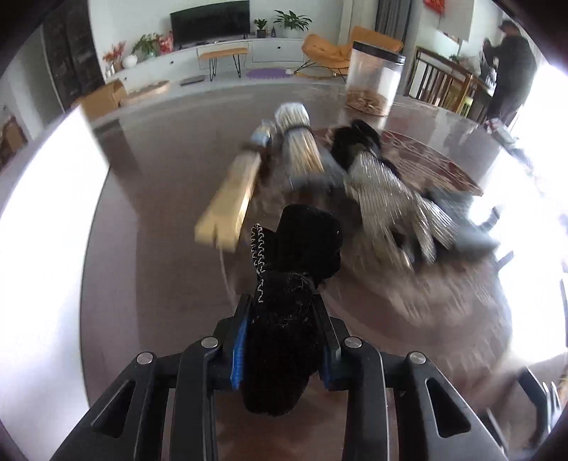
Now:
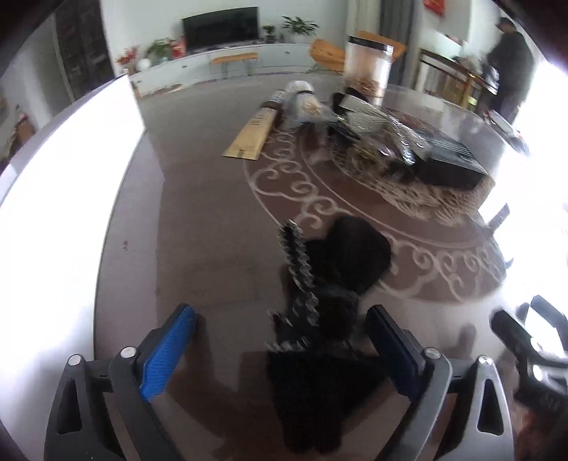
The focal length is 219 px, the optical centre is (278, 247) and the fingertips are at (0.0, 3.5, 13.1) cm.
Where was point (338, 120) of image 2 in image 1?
[342, 185]
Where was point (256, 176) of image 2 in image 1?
[233, 272]
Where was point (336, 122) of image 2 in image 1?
[341, 187]
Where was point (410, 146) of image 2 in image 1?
[433, 232]
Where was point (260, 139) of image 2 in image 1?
[240, 212]
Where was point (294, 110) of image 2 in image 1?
[285, 157]
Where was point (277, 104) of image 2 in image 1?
[263, 146]
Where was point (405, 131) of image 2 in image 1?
[429, 212]
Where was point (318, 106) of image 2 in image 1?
[317, 155]
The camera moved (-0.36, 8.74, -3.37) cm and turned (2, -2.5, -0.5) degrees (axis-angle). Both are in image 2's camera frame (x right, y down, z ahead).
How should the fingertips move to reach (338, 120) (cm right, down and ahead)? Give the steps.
Same point in image 1: (342, 185)
Lens distortion: too large to triangulate
Depth ≈ 19.2 cm
Right of the camera ≈ 6.1 cm
Down from the camera ≈ -13.0 cm
From the fingertips = (right, down, depth) − fingertips = (6.1, -13.0, 19.2) − (0.0, 3.5, 13.1) = (6.1, -16.5, 6.1) cm
Is that point where the fingertips would close? no
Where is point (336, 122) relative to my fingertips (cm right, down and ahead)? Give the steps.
Same point in image 1: (341, 187)
Lens distortion: too large to triangulate
Depth ≈ 19.2 cm
Right of the camera ≈ 5.9 cm
Down from the camera ≈ -12.8 cm
From the fingertips = (right, down, depth) − fingertips = (5.9, -12.8, 19.2) − (0.0, 3.5, 13.1) = (5.9, -16.3, 6.1) cm
Is that point where the fingertips would close? no
